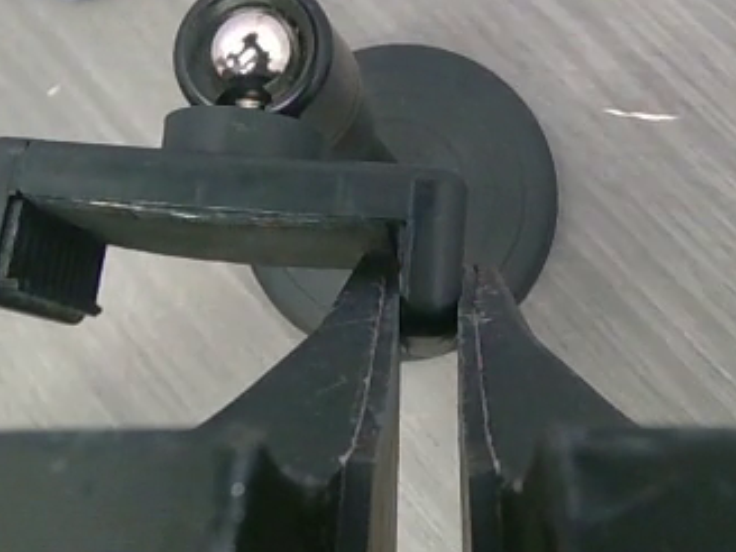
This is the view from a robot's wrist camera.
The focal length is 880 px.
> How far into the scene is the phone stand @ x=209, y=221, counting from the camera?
Maybe 13.7cm.
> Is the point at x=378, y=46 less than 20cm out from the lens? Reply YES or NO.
NO
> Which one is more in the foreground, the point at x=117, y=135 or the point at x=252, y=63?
the point at x=252, y=63
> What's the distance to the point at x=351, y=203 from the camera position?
The camera is 13.5cm from the point at x=351, y=203.
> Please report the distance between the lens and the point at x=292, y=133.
That's 14.7cm.
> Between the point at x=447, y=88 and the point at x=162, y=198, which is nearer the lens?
That would be the point at x=162, y=198.
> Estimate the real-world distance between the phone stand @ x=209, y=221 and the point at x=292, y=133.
It comes to 2.2cm.
